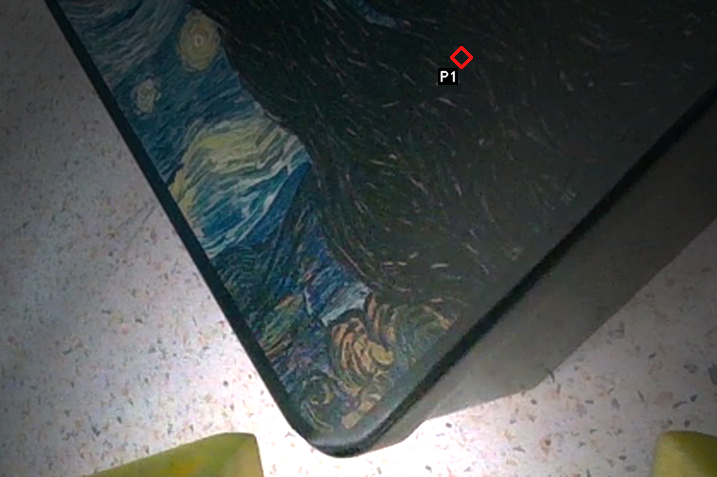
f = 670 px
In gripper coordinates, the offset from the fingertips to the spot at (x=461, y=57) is 0.1 cm right, 4.5 cm up and 5.2 cm forward.
